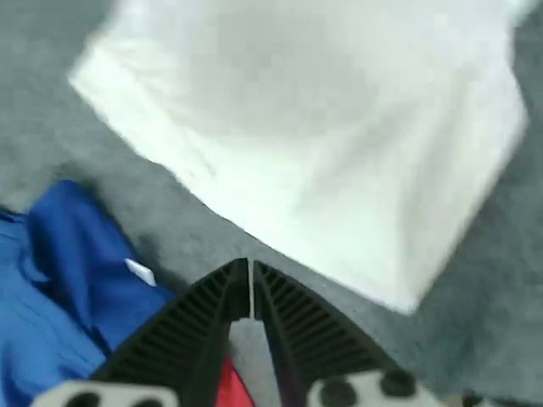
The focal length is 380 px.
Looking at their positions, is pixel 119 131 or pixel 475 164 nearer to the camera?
pixel 475 164

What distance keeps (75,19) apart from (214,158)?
10.6cm

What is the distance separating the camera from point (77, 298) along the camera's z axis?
204 millimetres

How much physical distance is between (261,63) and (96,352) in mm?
176

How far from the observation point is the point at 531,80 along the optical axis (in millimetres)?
186

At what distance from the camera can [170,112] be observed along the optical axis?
0.214 meters

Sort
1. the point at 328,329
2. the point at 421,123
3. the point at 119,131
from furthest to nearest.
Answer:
the point at 119,131 > the point at 421,123 > the point at 328,329

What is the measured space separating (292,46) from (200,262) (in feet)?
0.433

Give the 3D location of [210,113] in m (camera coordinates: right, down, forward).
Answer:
(-0.033, -0.050, 0.211)

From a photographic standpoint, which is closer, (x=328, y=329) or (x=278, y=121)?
(x=328, y=329)

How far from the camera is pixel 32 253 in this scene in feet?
0.650

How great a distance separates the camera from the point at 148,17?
8.04 inches

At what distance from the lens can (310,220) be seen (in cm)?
21.6

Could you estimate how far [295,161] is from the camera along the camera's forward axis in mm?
210

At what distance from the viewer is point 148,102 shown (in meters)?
0.214

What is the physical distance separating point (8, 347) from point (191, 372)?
0.579ft

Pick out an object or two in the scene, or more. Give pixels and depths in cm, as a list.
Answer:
- blue shirt (60,280): 20.3 cm

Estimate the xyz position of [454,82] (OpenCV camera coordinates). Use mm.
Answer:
(92, -61, 191)
